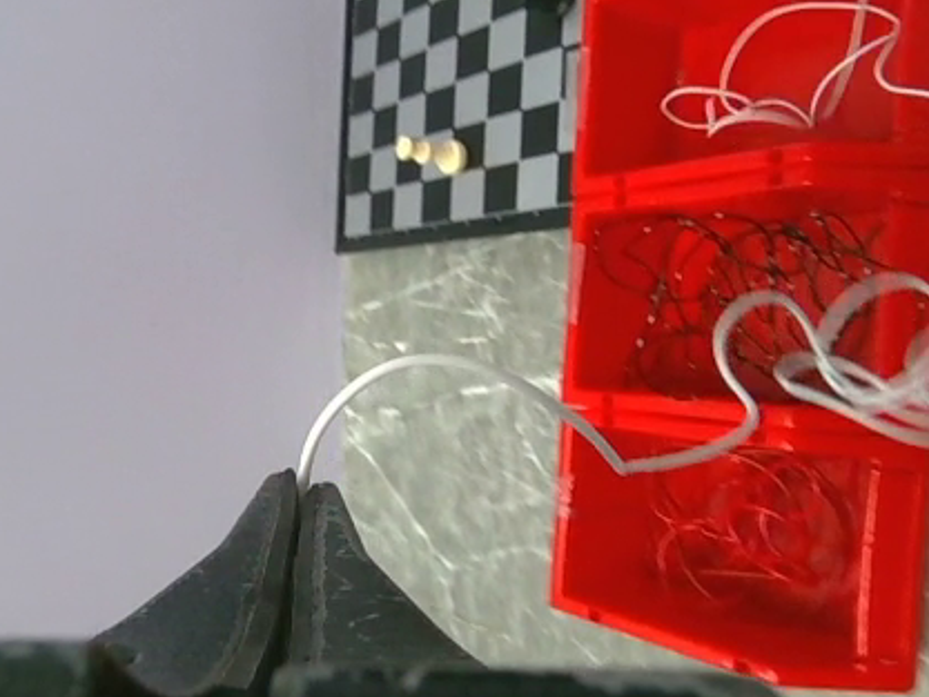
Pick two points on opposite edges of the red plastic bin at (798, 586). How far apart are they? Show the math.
Physical span: about 18.1 cm
Opposite edges: (556, 531), (925, 561)
Span in pixels = sqrt((925 - 556)^2 + (561 - 531)^2) = 370 px
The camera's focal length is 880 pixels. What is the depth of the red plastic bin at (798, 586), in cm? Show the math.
Depth = focal length * physical span / span in pixels = 880 * 18.1 / 370 = 43.0 cm
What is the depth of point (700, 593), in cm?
48.7
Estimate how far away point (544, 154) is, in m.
0.599
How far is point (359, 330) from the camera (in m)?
0.813
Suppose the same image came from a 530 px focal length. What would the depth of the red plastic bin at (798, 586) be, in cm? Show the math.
Depth = focal length * physical span / span in pixels = 530 * 18.1 / 370 = 25.9 cm
